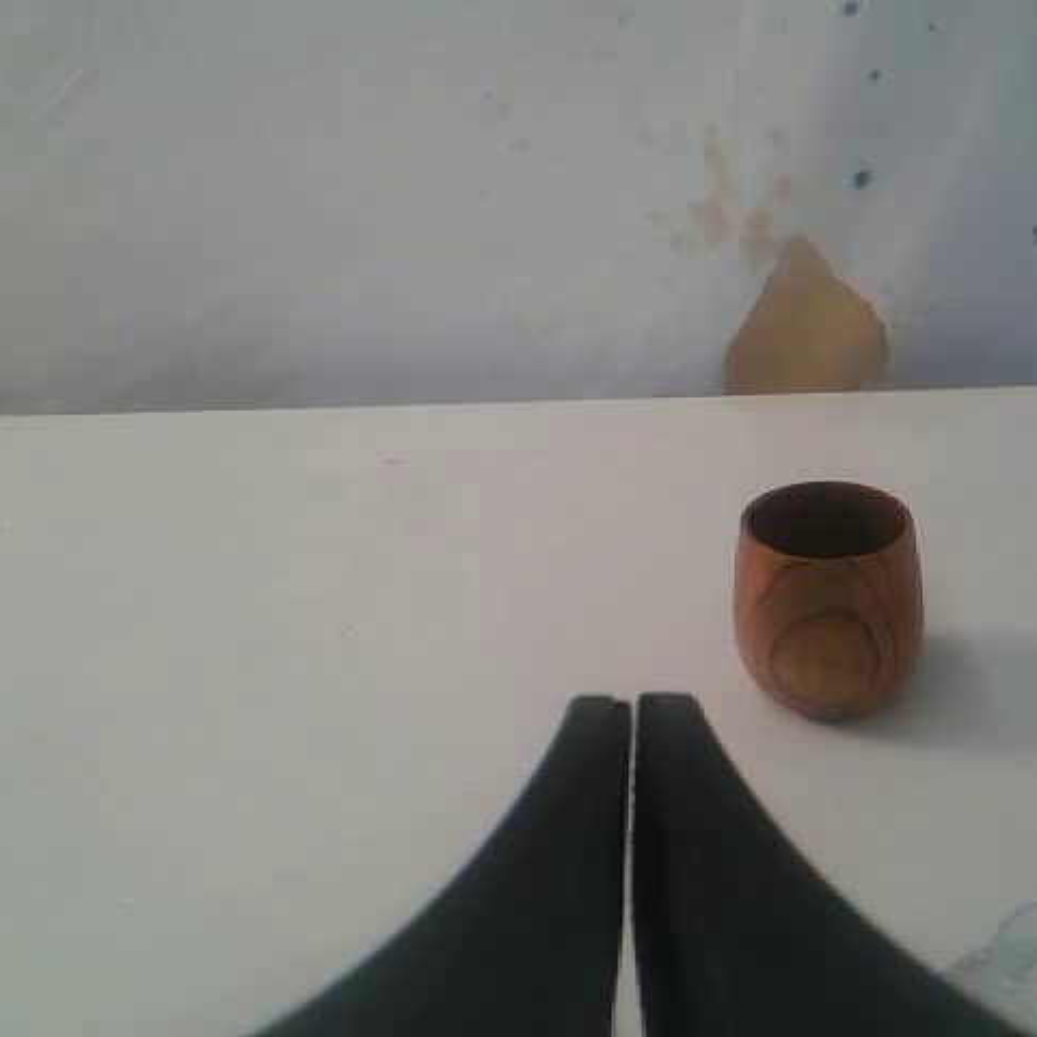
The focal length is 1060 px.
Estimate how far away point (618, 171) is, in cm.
75.6
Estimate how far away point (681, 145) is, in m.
0.74
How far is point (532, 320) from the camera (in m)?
0.81
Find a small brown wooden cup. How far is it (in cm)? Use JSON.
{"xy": [826, 582], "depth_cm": 39.2}
